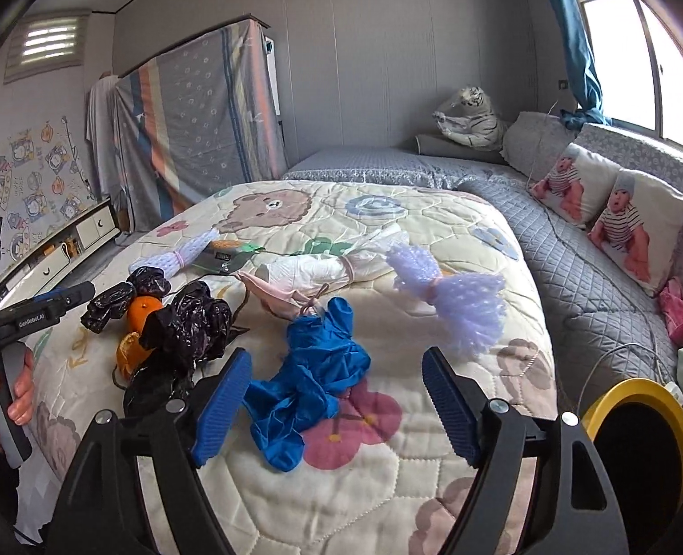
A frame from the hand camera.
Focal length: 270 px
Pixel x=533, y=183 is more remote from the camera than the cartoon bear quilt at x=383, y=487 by 1043 mm.
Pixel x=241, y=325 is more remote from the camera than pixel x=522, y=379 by 83 mm.
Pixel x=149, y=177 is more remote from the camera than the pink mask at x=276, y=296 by 1634 mm.
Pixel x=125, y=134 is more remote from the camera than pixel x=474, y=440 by 1582 mm.
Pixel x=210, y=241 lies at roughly 349 mm from the camera.
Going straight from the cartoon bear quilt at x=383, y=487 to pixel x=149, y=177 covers 2666 mm.
